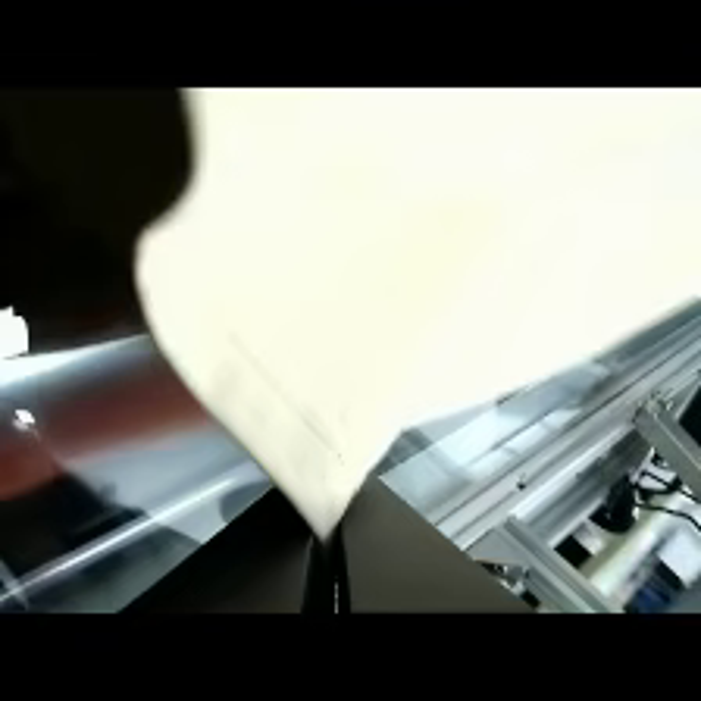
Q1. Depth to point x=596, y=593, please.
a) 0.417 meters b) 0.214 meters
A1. a

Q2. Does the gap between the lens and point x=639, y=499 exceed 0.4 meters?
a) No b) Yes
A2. b

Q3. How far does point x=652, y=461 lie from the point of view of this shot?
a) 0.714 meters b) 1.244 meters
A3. a

